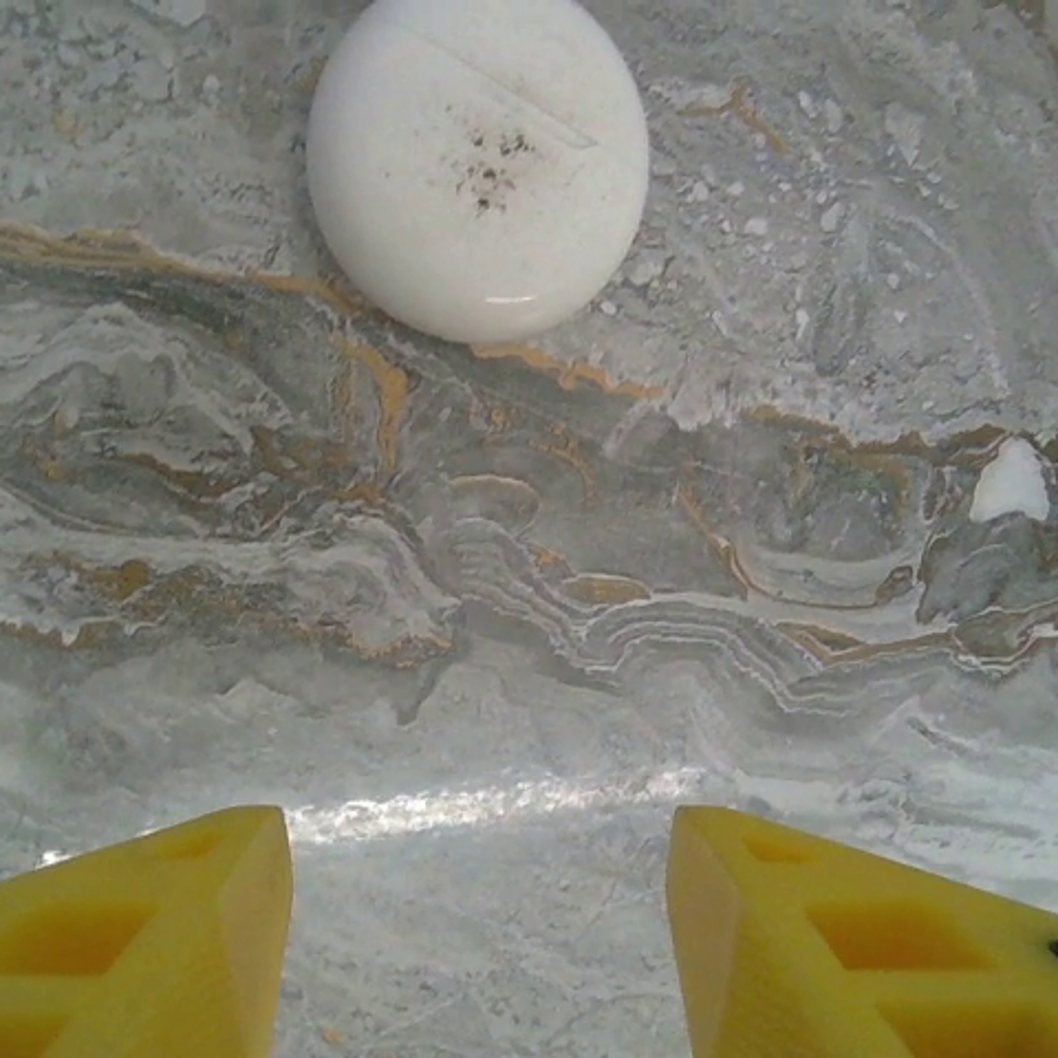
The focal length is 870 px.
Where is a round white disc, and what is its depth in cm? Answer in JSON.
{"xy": [479, 126], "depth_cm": 11.4}
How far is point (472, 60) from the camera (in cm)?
11.2
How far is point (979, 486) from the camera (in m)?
0.18
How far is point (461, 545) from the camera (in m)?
0.15
